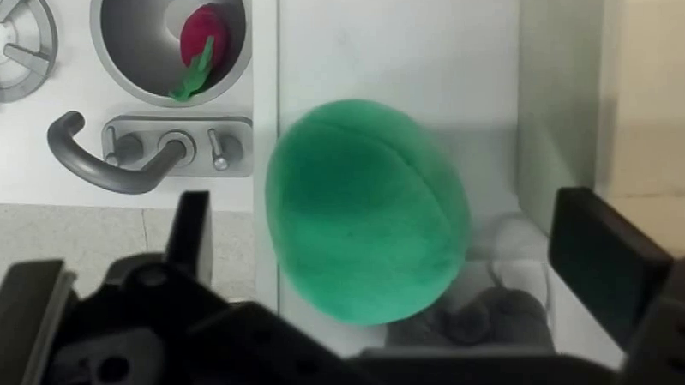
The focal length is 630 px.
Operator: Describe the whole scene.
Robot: A robot gripper is seen from above what looks like a toy kitchen, with a large rounded green object in the middle. To the upper left there is a grey sink holding a red item with a green part, next to a grey faucet. Pale surfaces surround these things, and a dark grey object sits near the bottom.
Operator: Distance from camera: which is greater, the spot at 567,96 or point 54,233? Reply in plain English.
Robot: My answer is point 54,233.
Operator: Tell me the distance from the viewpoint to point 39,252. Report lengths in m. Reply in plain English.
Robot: Depth: 1.135 meters.
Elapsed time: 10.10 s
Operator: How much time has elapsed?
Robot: 10.10 s
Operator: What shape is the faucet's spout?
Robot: The spout is a curved tube that bends like a hook.
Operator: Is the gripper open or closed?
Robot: It is open.
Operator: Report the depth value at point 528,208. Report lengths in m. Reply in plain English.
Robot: Depth: 0.217 meters.
